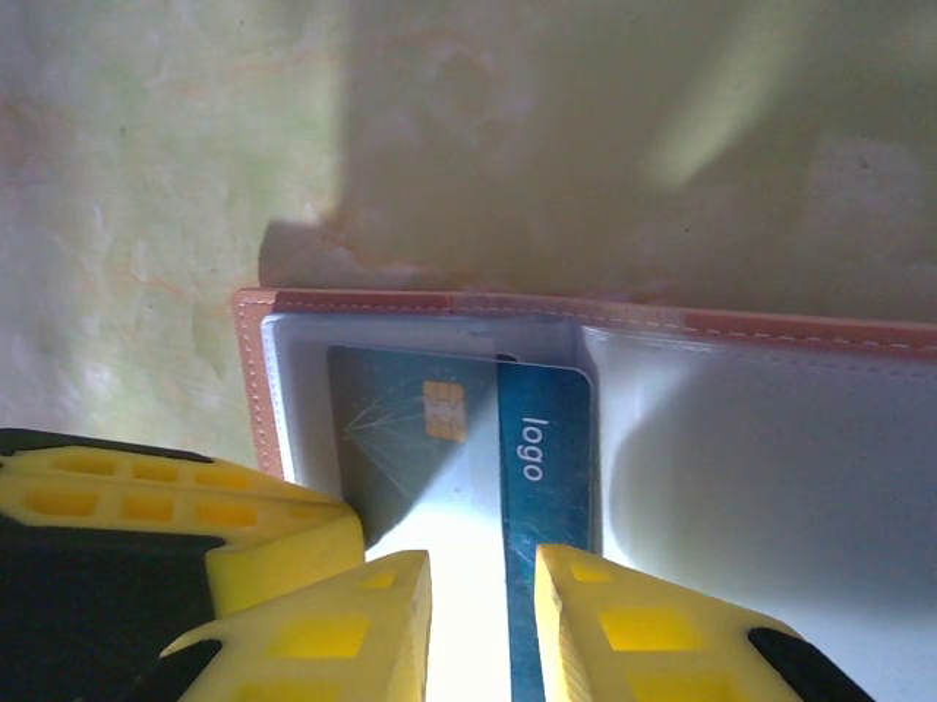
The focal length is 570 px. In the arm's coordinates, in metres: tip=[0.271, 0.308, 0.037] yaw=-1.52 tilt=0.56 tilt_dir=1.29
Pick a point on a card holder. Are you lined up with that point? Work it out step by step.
Card holder: pixel (769, 442)
Going straight down, the gripper lands at: (516, 538)
Error right in the picture ≈ 0.038 m
Error up in the picture ≈ 0.023 m
Picture right, in the arm's axes = (cos(yaw), sin(yaw)) = (cos(-1.52), sin(-1.52)) = (0.051, -0.999)
Picture up, in the arm's axes = (-sin(yaw), cos(yaw)) = (0.999, 0.051)
Move = error right × picture right + error up × picture up = 0.038 × (0.051, -0.999) + 0.023 × (0.999, 0.051) = (0.025, -0.037) m
Goal = tip + move = (0.271, 0.308) + (0.025, -0.037) = (0.296, 0.271) m
Length of the move = √(0.025² + (-0.037)²) = 0.045 m
Lined up (within 0.02 m)? 0.045 ≥ 0.02, so no
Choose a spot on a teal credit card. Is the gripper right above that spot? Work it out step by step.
Teal credit card: pixel (466, 452)
Going straight down, the gripper lands at: (516, 538)
Error right in the picture ≈ -0.009 m
Error up in the picture ≈ 0.015 m
Picture right, in the arm's axes = (cos(yaw), sin(yaw)) = (cos(-1.52), sin(-1.52)) = (0.051, -0.999)
Picture up, in the arm's axes = (-sin(yaw), cos(yaw)) = (0.999, 0.051)
Move = error right × picture right + error up × picture up = -0.009 × (0.051, -0.999) + 0.015 × (0.999, 0.051) = (0.015, 0.010) m
Goal = tip + move = (0.271, 0.308) + (0.015, 0.010) = (0.286, 0.318) m
Length of the move = √(0.015² + 0.010²) = 0.018 m
Lined up (within 0.02 m)? 0.018 < 0.02, so yes
